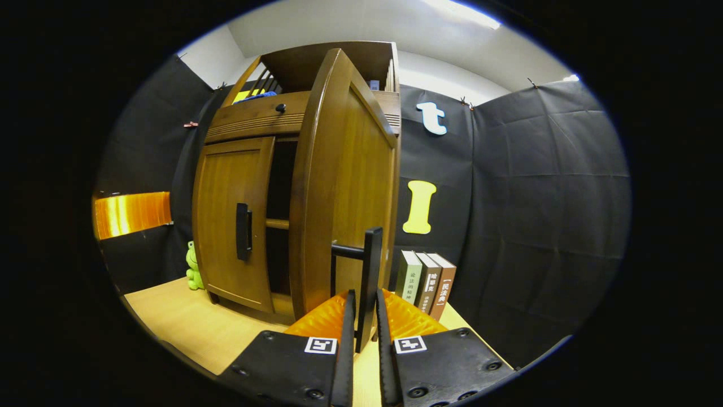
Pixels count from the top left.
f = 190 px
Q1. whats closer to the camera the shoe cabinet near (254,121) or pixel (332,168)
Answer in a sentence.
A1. Pixel (332,168) is closer.

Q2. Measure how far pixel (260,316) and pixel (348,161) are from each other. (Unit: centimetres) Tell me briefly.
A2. Estimated: 44.2 cm.

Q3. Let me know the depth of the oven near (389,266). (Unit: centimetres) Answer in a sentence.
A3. I don't see any oven in this image.

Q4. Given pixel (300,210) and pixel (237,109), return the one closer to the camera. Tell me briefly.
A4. pixel (300,210)

